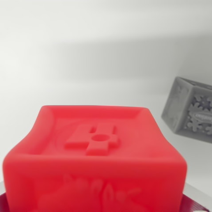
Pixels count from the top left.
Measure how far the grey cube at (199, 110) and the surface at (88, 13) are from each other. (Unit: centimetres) 16.2
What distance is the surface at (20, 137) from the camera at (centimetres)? 29.9
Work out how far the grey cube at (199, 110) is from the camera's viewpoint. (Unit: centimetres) 23.8
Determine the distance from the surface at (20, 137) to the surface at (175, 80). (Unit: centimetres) 21.4
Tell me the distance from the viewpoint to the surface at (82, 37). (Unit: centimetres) 26.5
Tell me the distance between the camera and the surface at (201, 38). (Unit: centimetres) 26.9
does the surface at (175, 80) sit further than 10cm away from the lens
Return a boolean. True
